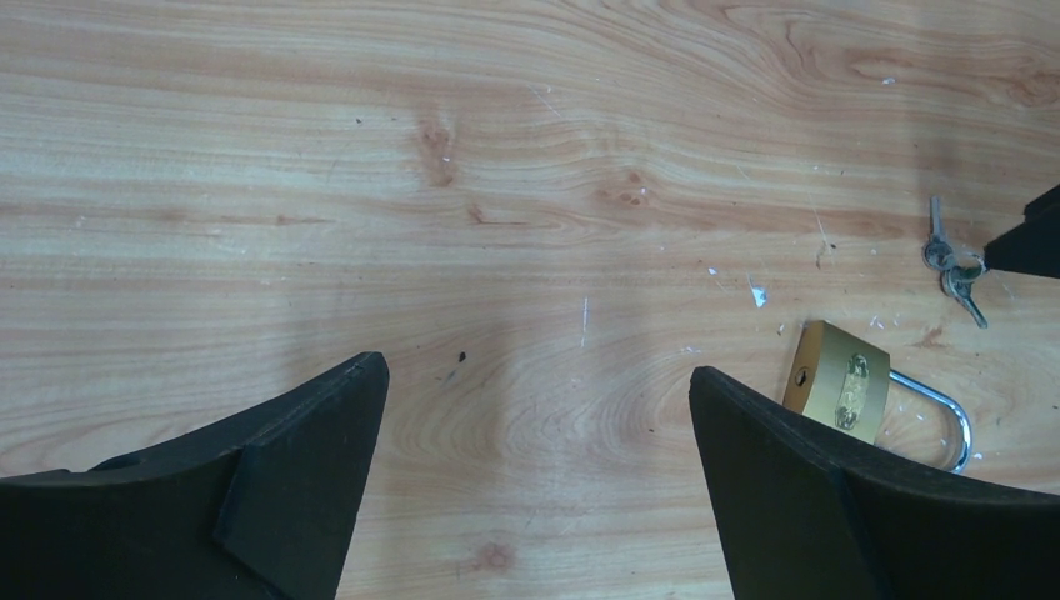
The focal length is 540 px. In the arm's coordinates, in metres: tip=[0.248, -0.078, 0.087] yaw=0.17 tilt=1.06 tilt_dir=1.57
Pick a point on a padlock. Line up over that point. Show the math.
Padlock: pixel (840, 378)
Going straight down, the gripper lands at: (485, 378)
Offset right in the picture: about 0.170 m
Offset up in the picture: about 0.003 m
Picture right, in the arm's axes = (cos(yaw), sin(yaw)) = (cos(0.17), sin(0.17)) = (0.986, 0.169)
Picture up, in the arm's axes = (-sin(yaw), cos(yaw)) = (-0.169, 0.986)
Move = offset right * picture right + offset up * picture up = 0.170 * (0.986, 0.169) + 0.003 * (-0.169, 0.986) = (0.167, 0.032) m
Target = tip + move = (0.248, -0.078) + (0.167, 0.032) = (0.415, -0.046) m
Length of the move = sqrt(0.167^2 + 0.032^2) = 0.170 m
Lined up before the move (within 0.02 m)? 0.170 >= 0.02, so no
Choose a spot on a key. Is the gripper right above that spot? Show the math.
Key: pixel (940, 259)
Going straight down, the gripper lands at: (485, 378)
Offset right in the picture: about 0.260 m
Offset up in the picture: about 0.073 m
Picture right, in the arm's axes = (cos(yaw), sin(yaw)) = (cos(0.17), sin(0.17)) = (0.986, 0.169)
Picture up, in the arm's axes = (-sin(yaw), cos(yaw)) = (-0.169, 0.986)
Move = offset right * picture right + offset up * picture up = 0.260 * (0.986, 0.169) + 0.073 * (-0.169, 0.986) = (0.244, 0.116) m
Target = tip + move = (0.248, -0.078) + (0.244, 0.116) = (0.492, 0.038) m
Length of the move = sqrt(0.244^2 + 0.116^2) = 0.270 m
Lined up (within 0.02 m)? 0.270 >= 0.02, so no
